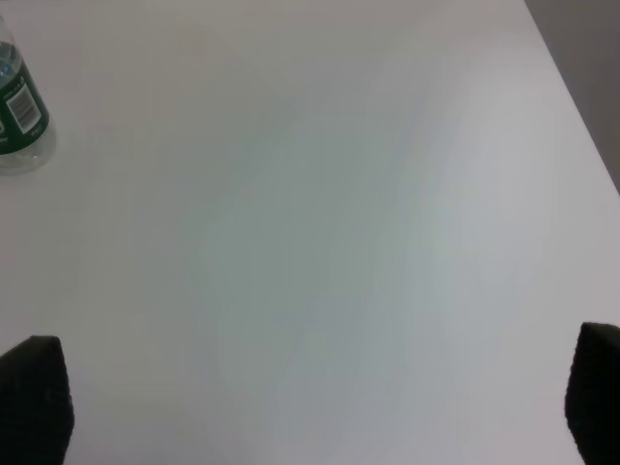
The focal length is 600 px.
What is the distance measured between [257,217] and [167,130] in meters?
0.114

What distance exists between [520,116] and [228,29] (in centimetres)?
26.8

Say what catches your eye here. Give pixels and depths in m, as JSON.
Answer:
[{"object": "bottle", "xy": [10, 104], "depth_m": 0.379}]

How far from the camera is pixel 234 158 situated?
0.462 metres

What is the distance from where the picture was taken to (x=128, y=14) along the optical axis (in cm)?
56.8

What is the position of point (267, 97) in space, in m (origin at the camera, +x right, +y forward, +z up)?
(-0.035, 0.504, 0.112)

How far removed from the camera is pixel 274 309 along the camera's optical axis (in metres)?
0.383

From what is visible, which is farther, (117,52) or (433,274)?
(117,52)

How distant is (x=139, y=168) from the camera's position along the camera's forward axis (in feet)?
1.489

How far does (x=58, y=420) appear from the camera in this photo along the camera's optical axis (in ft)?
0.372

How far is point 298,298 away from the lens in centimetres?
38.9

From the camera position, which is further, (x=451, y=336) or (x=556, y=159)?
(x=556, y=159)

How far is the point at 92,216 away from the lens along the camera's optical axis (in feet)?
1.398

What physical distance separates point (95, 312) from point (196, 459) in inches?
4.56

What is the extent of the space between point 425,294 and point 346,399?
0.291ft

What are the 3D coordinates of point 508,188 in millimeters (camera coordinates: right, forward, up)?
(146, 449, 32)

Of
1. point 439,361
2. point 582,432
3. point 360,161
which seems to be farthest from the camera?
point 360,161

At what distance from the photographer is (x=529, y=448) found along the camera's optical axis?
0.336 meters
